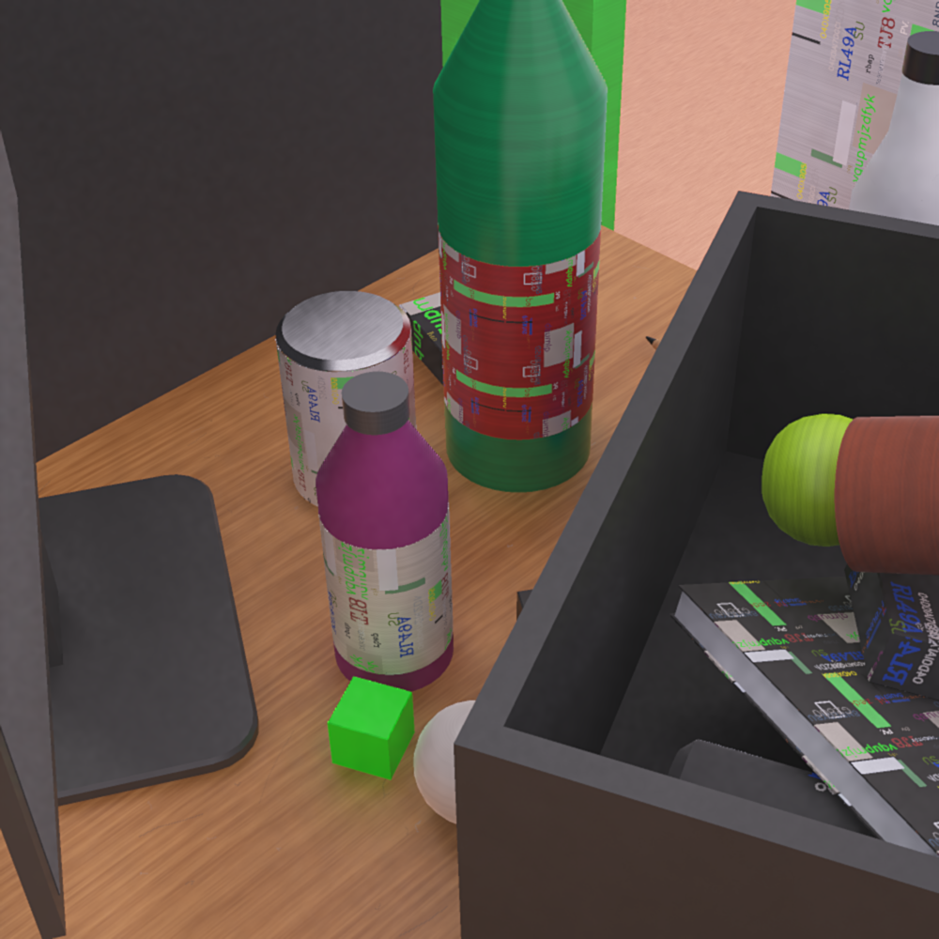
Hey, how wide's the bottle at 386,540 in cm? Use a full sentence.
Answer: For the bottle at 386,540, the width is 6.0 cm.
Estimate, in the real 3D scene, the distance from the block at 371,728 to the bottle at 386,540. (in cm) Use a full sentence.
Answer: The 3D distance between the block at 371,728 and the bottle at 386,540 comes to 9.0 cm.
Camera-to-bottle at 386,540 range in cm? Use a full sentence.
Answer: The bottle at 386,540 is at a depth of 66.3 cm.
